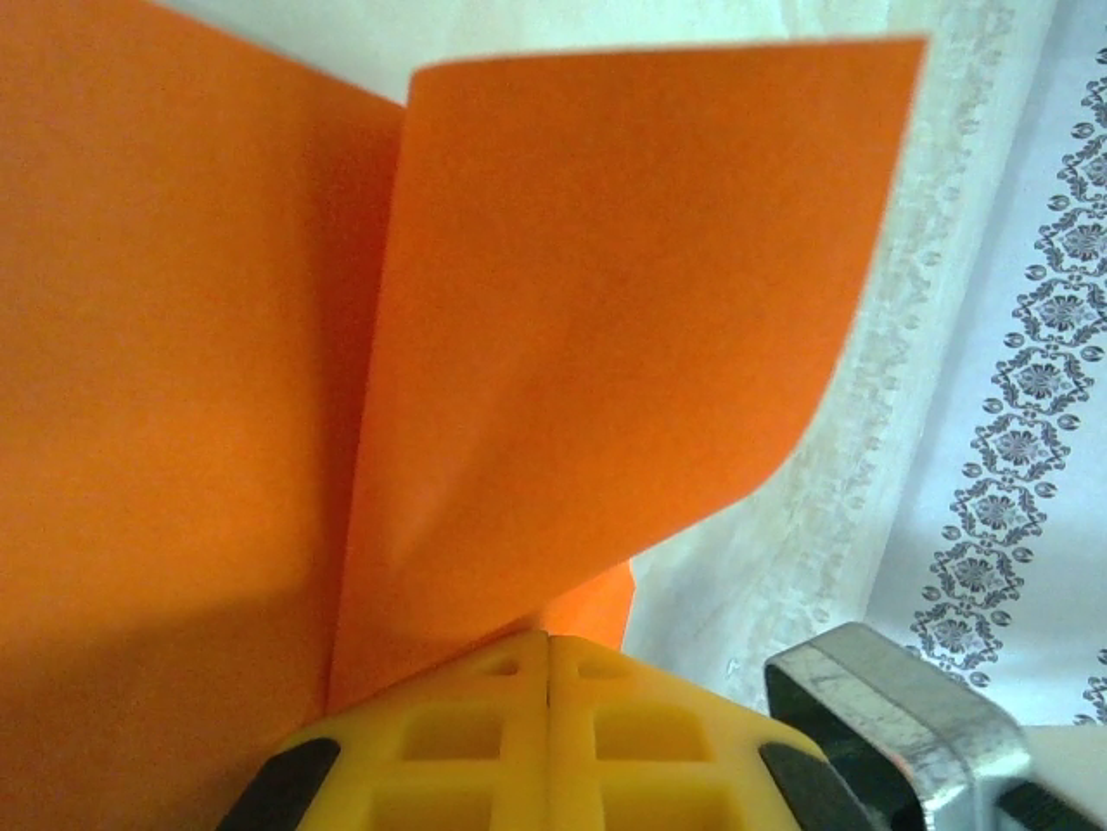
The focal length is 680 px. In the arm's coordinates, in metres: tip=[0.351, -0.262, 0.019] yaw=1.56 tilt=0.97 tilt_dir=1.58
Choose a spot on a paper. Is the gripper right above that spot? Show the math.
Paper: at (606, 295)
Going straight down, the gripper lands at: (518, 654)
Gap right in the image ≈ -0.005 m (measured in the arm's xy plane; from this camera angle, the point appears right of the landing spot)
Gap up in the image ≈ 0.055 m
Image right, in the arm's axes = (cos(yaw), sin(yaw)) = (cos(1.56), sin(1.56)) = (0.011, 1.000)
Image up, in the arm's axes = (-sin(yaw), cos(yaw)) = (-1.000, 0.011)
Move = gap right × image right + gap up × image up = -0.005 × (0.011, 1.000) + 0.055 × (-1.000, 0.011) = (-0.055, -0.004) m
New position = tip + move = (0.351, -0.262) + (-0.055, -0.004) = (0.296, -0.266) m
Length of the move = √((-0.055)² + (-0.004)²) = 0.055 m
Lined up (within 0.02 m)? 0.055 ≥ 0.02, so no
